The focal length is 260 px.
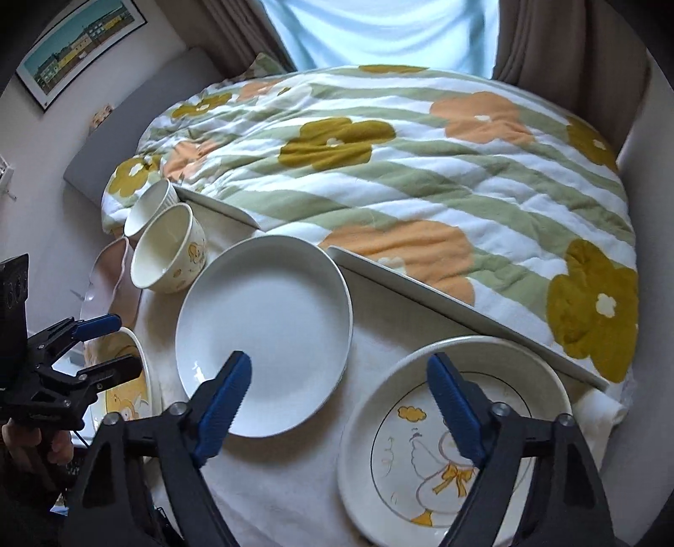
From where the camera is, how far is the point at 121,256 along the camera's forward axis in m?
0.300

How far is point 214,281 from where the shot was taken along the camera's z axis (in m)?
0.242

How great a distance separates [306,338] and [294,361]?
0.070ft

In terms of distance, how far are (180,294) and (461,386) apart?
0.303m

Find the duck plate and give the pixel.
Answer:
(455,442)

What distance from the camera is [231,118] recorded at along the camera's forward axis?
2.491ft

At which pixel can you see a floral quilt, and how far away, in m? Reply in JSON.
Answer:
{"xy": [400, 168], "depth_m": 0.467}

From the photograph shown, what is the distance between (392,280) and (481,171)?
416mm

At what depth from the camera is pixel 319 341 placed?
0.678 feet

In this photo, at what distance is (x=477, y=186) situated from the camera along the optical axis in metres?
0.432

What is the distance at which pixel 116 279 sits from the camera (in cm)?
32.2

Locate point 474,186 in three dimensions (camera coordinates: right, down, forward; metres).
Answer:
(0.270, -0.199, 0.433)

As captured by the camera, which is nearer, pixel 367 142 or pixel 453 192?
pixel 453 192

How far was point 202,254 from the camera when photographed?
0.256 meters

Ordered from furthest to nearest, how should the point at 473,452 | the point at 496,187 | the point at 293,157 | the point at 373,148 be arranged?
the point at 293,157, the point at 373,148, the point at 496,187, the point at 473,452

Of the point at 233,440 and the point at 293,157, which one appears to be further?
the point at 293,157

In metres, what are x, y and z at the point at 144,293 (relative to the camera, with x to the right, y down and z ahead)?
(-0.278, 0.008, 0.297)

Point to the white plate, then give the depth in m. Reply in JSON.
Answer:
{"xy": [266, 320], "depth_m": 0.228}

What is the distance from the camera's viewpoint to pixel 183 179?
722mm

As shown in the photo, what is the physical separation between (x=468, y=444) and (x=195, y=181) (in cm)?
90.1
